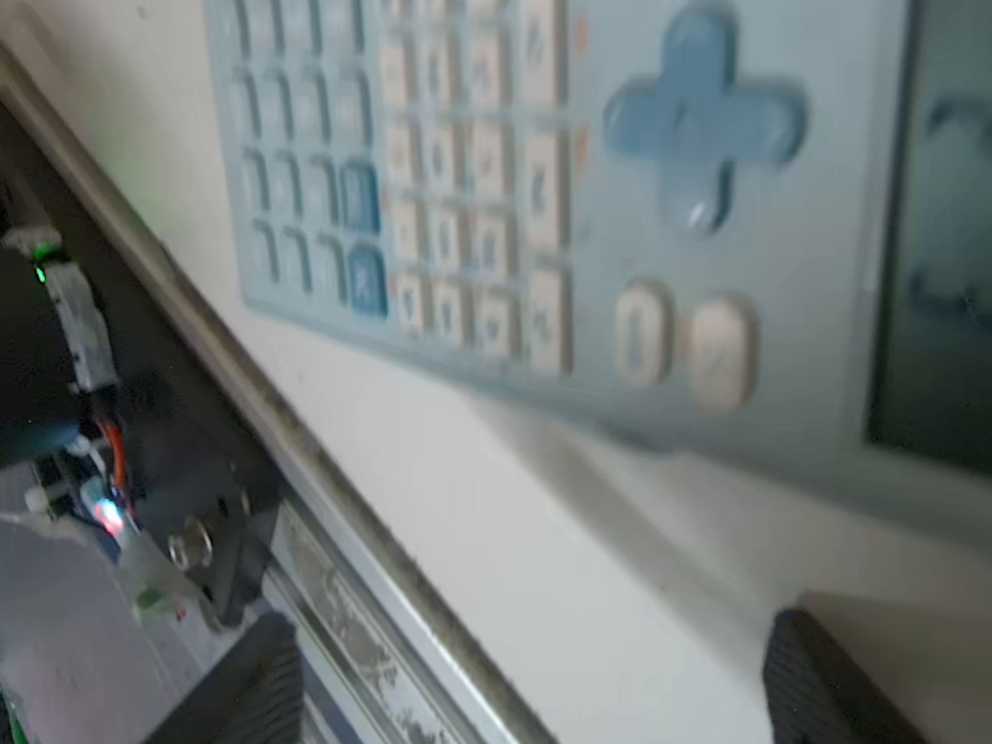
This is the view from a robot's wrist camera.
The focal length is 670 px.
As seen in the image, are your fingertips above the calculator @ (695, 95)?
No.
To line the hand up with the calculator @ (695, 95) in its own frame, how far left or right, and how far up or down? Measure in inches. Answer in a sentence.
The sideways and vertical offset from the gripper's axis to the calculator @ (695, 95) is 0.7 in right and 2.8 in up.
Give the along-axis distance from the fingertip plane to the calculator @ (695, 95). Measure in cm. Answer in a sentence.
The approach depth from the fingertips to the calculator @ (695, 95) is about 1.2 cm.
